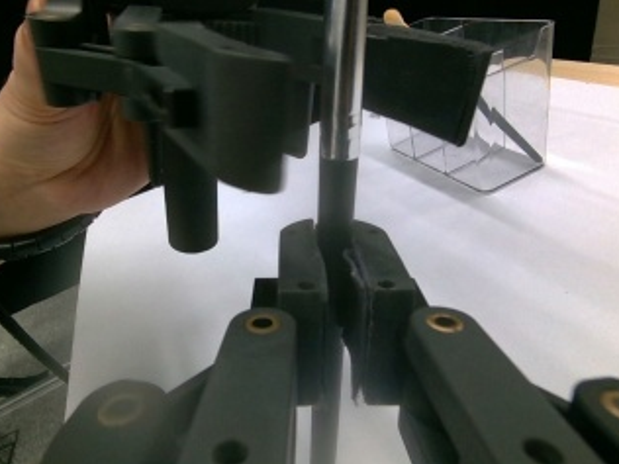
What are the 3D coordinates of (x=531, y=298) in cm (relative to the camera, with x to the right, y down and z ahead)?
(11.5, 3.5, 22.5)

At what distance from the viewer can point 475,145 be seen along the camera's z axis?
0.974ft

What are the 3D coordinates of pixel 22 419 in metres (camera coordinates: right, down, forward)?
(-0.767, 0.503, 1.100)

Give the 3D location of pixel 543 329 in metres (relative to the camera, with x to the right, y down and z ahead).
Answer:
(0.112, 0.047, 0.208)

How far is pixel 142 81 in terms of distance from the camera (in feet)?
0.282

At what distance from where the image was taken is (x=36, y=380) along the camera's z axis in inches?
47.47

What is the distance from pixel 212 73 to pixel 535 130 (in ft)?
0.950

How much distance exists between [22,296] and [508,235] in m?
1.526

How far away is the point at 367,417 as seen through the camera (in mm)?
195

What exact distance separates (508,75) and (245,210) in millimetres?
228

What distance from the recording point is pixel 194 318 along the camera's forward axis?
0.924 ft

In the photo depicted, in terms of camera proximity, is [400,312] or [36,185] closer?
[400,312]

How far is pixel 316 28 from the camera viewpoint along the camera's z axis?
0.135 meters

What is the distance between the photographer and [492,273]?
24.7cm

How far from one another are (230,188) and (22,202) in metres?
0.243

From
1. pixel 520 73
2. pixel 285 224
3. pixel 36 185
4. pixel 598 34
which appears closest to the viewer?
pixel 36 185

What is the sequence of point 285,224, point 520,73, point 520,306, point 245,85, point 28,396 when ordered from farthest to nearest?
point 28,396 > point 285,224 > point 520,73 > point 520,306 > point 245,85

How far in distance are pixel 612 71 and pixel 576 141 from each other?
21.4 cm

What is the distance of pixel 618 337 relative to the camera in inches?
7.70

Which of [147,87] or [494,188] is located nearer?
[147,87]

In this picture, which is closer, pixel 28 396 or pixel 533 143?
pixel 533 143

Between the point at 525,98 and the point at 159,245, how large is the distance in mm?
304

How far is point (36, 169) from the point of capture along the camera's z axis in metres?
0.177
